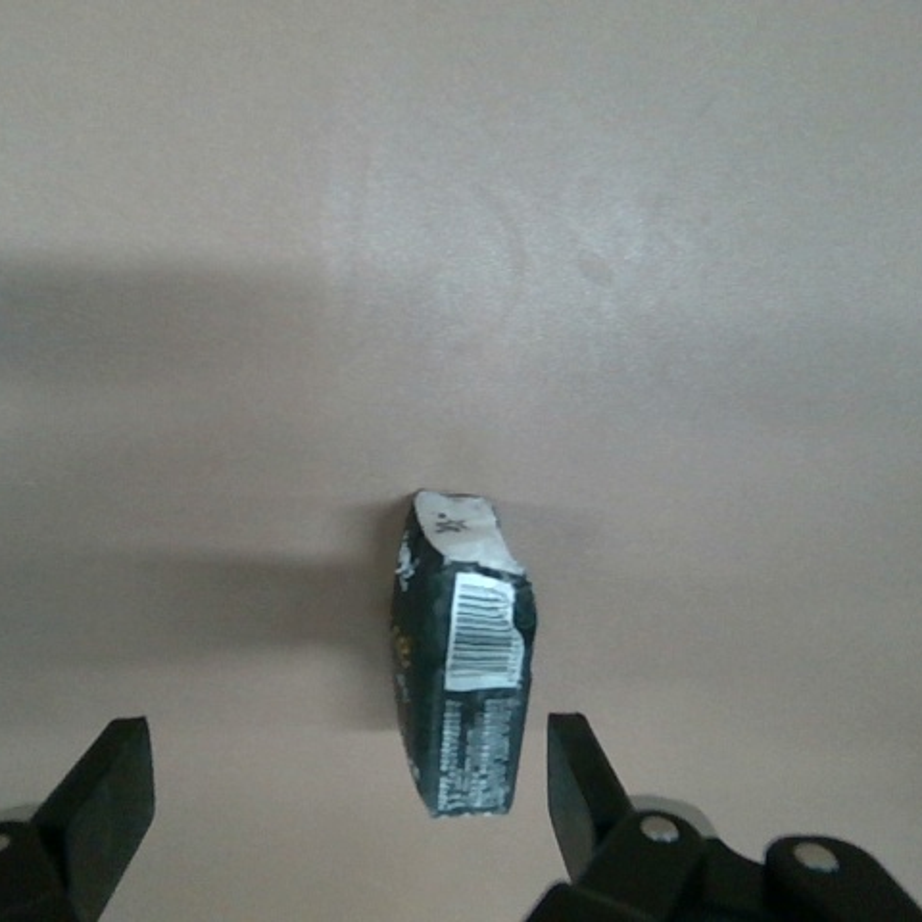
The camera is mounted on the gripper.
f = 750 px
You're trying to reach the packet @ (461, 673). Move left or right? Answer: Right
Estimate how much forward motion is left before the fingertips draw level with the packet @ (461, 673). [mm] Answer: About 17 mm
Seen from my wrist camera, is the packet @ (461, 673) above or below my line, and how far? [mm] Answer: Up 7 mm
